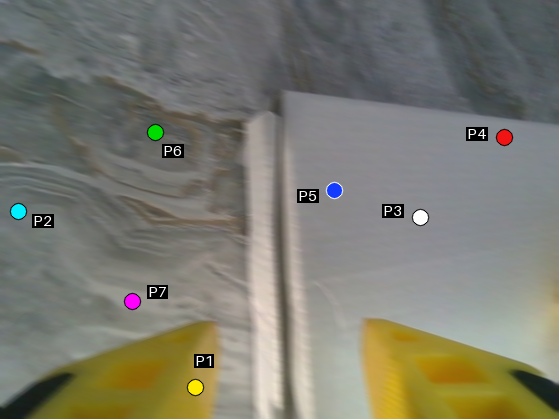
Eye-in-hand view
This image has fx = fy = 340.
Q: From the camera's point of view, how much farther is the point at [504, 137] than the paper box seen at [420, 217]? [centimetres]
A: By about 2.9 centimeters.
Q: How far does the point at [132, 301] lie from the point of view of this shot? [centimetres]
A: Somewhere near 12.9 centimeters.
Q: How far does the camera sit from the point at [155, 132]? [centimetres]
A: Maybe 13.1 centimeters.
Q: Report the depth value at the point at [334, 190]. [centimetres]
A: Looks like 13.5 centimeters.
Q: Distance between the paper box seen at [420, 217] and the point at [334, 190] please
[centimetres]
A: Estimated: 4.7 centimeters.
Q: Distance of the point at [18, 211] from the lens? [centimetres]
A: 11.2 centimeters.
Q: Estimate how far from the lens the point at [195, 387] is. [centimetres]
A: Estimated at 7.3 centimeters.
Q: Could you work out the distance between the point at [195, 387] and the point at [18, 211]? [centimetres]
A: Estimated: 8.8 centimeters.
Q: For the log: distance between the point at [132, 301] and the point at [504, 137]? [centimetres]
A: Best guess: 19.9 centimeters.
